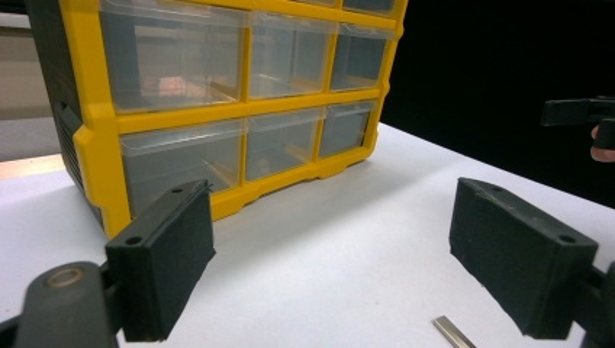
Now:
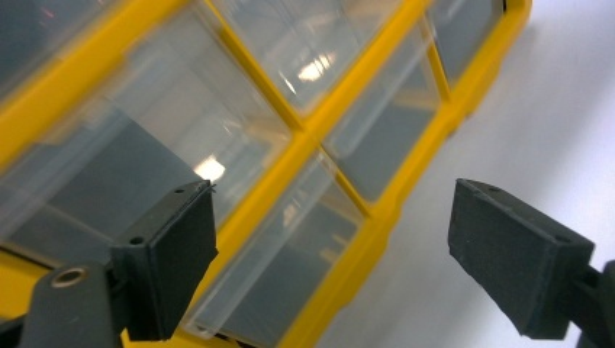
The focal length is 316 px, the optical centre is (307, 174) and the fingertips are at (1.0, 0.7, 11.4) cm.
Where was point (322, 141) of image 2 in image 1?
[250, 114]
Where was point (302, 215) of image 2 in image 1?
[215, 138]
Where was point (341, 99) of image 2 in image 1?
[271, 105]
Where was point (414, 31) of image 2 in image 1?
[318, 107]
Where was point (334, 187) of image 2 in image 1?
[237, 141]
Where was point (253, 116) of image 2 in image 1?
[216, 84]
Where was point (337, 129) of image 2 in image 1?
[260, 115]
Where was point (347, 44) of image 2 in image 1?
[283, 91]
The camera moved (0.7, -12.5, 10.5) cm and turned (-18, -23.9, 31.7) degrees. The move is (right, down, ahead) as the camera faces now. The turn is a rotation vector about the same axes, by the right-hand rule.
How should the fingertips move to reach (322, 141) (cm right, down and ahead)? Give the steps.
In image 1: (250, 114)
Lens distortion: small
With the camera's turn undone = (250, 114) rotated by (18, 23.9, -31.7) degrees = (324, 13)
Shift in y = 13 - 141 = -128 px
Pixels from centre = 13 - 174 = -161 px
Depth = (focal length · move down - pixels from centre · move ahead) / shift = (316 · (-12.5) - (-161) · 10.5) / (-128) = (-3950 - (-1690.5)) / (-128) = -2259.5 / (-128) = 17.7 cm
Right of the camera = (x - centre x) · depth / focal length = (322 - 307) · 17.7 / 316 = 0.8 cm
Down from the camera = (y - centre y) · depth / focal length = (141 - 174) · 17.7 / 316 = -1.8 cm
From the fingertips = (right, down, depth) - fingertips = (0.8, -1.8, 17.7) - (1.0, 0.7, 11.4) = (-0.2, -2.5, 6.3) cm
Would the fingertips close on that exact spot? no
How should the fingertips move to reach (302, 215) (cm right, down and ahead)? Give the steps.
In image 1: (215, 138)
Lens distortion: small
With the camera's turn undone = (215, 138) rotated by (18, 23.9, -31.7) degrees = (309, 59)
Shift in y = 59 - 215 = -156 px
Pixels from centre = 59 - 174 = -115 px
Depth = (focal length · move down - pixels from centre · move ahead) / shift = (316 · (-12.5) - (-115) · 10.5) / (-156) = (-3950 - (-1207.5)) / (-156) = -2742.5 / (-156) = 17.6 cm
Right of the camera = (x - centre x) · depth / focal length = (302 - 307) · 17.6 / 316 = -0.3 cm
Down from the camera = (y - centre y) · depth / focal length = (215 - 174) · 17.6 / 316 = 2.3 cm
From the fingertips = (right, down, depth) - fingertips = (-0.3, 2.3, 17.6) - (1.0, 0.7, 11.4) = (-1.3, 1.6, 6.2) cm
Would the fingertips close on that exact spot? no
